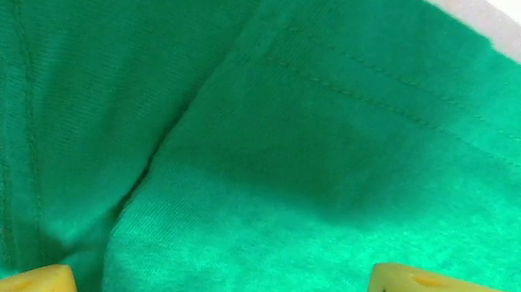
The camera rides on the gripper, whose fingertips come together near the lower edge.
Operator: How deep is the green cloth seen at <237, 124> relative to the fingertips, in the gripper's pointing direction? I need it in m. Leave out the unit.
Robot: 0.019
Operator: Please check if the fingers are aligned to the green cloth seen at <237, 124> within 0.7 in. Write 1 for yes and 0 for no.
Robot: 0
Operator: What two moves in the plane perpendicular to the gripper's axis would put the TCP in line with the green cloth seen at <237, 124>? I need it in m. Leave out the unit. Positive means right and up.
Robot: (0.004, 0.035)
